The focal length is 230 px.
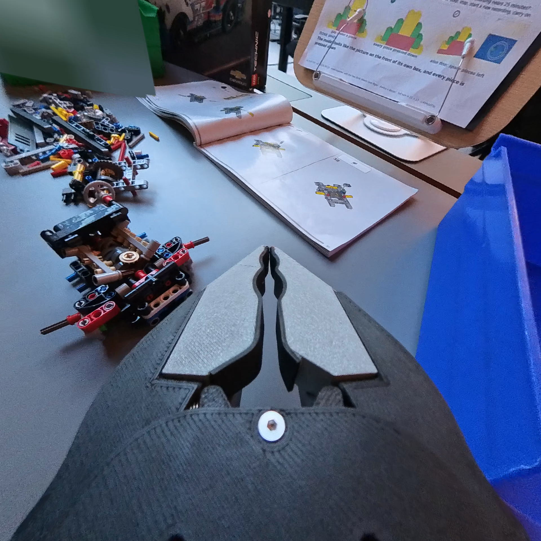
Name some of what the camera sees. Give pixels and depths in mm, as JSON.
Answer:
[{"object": "partly built black model", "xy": [117, 275], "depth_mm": 160}, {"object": "printed sheet", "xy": [410, 58], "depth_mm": 312}, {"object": "blue bin", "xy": [483, 322], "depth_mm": 116}, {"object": "product box", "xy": [219, 38], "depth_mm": 470}]

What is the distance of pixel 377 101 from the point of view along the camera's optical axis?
12.87 inches

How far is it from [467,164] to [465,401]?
0.47 meters

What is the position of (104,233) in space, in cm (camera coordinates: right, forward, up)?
(-13.6, 18.7, 3.0)

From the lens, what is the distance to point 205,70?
1.734 ft

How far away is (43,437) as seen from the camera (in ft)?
0.43

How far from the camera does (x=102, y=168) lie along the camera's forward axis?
251mm

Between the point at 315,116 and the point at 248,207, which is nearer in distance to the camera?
the point at 248,207

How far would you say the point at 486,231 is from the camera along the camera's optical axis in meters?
0.16

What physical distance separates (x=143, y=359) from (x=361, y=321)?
0.239 feet

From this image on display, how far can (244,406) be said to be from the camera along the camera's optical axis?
0.15 metres

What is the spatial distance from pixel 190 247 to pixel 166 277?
0.05m

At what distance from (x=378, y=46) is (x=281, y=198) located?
0.920 feet

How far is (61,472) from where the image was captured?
4.7cm

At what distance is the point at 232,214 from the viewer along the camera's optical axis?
26.1 centimetres

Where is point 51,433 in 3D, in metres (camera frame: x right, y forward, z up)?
(-0.127, 0.131, -0.094)

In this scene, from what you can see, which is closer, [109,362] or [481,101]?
[109,362]

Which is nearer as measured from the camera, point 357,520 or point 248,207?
point 357,520
